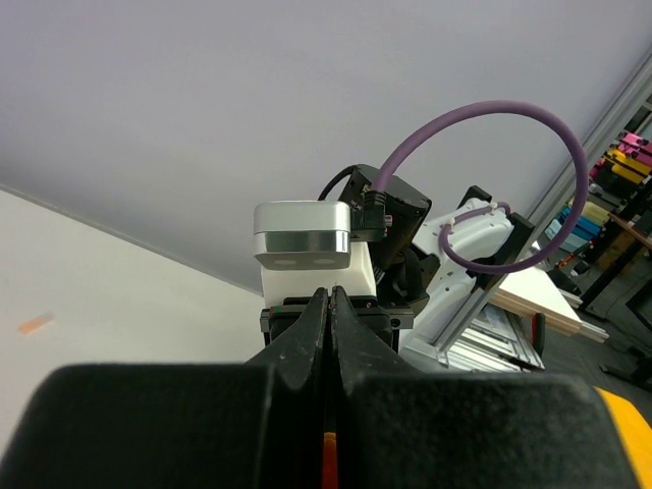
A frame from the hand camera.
Report the depth value at point (485, 66). (Unit: m)
Answer: 0.602 meters from the camera.
Say which is more distant from the camera: point (579, 462) or point (105, 183).
Answer: Point (105, 183).
I want to know how far point (436, 330) is from the camera. (Unit: m)
Answer: I'd say 0.831 meters.
What's the length of the vector from point (53, 128) to point (579, 462)? (Unit: m)
Answer: 0.889 meters
Out of point (554, 346) and point (286, 158), which is closer in?
Answer: Point (286, 158), I think.
